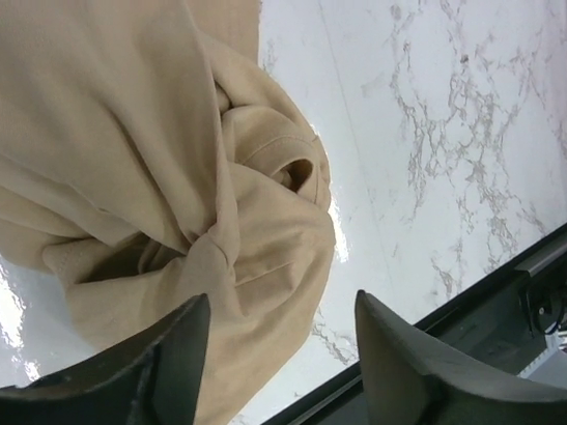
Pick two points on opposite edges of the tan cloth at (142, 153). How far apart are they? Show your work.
Physical size ≈ 16.4 cm
Edge pixels: (33, 267), (238, 55)
Size in pixels = √((238 − 33)² + (267 − 55)²) = 295 px
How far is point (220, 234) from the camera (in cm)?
18.2
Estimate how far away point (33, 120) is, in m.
0.148
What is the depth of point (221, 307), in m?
0.198
